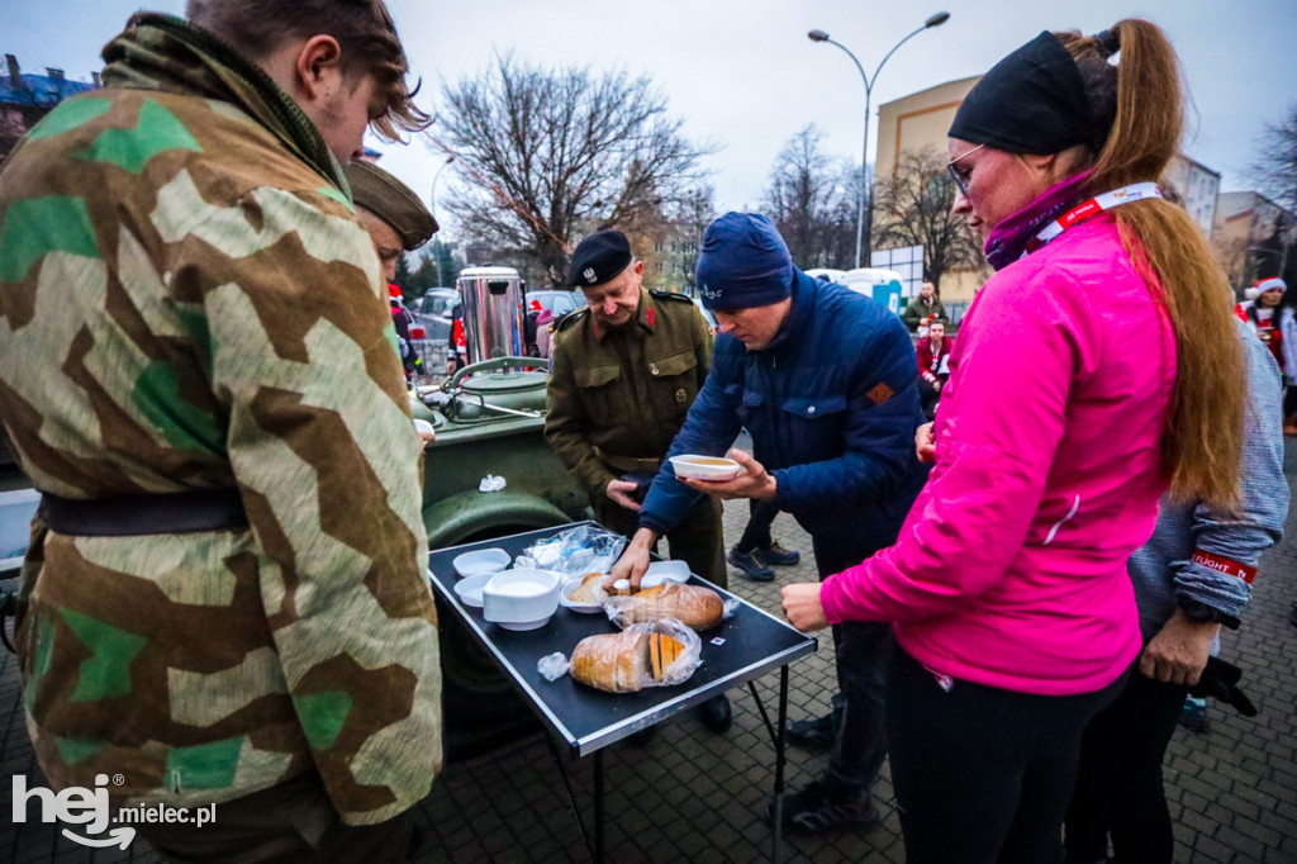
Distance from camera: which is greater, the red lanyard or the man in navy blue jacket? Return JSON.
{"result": "man in navy blue jacket"}
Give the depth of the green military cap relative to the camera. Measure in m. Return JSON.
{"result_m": 1.58}
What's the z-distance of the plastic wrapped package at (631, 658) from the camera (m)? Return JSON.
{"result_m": 1.38}
